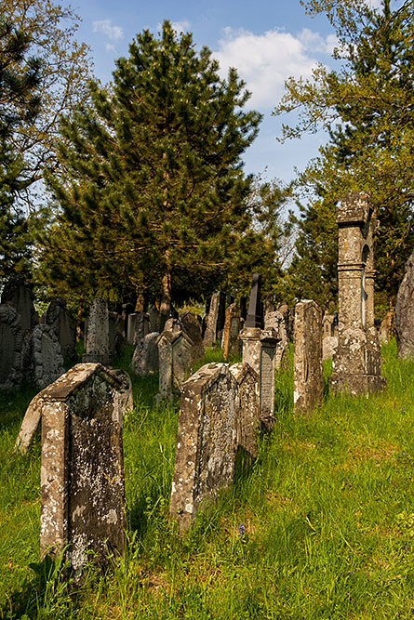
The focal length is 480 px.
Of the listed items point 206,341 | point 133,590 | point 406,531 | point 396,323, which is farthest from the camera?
point 206,341

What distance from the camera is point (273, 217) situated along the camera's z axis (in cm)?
2109

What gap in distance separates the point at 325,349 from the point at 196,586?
409 inches

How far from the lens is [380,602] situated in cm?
267

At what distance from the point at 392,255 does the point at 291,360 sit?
1083cm

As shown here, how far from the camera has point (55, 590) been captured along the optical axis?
2.53m

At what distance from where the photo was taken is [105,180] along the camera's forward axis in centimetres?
2019

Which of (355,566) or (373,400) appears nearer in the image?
(355,566)

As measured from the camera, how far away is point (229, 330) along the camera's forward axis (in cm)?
1356

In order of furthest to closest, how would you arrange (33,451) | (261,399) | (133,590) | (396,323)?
(396,323)
(261,399)
(33,451)
(133,590)

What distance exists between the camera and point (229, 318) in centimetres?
1377

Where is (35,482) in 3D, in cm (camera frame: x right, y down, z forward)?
(-157, 159, 438)

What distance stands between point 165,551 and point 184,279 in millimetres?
19886

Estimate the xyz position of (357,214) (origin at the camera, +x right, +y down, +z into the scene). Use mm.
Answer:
(2488, -1582, 7875)

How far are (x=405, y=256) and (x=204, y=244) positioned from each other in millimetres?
9540

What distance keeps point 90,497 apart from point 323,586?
142cm

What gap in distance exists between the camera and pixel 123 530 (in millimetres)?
2957

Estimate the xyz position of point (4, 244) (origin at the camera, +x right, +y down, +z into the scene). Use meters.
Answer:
(-7.47, -2.43, 17.56)

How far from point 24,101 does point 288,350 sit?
30.8 ft

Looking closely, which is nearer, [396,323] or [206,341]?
[396,323]

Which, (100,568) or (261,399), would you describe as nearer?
(100,568)

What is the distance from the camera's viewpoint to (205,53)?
66.8 feet

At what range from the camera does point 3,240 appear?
58.0ft
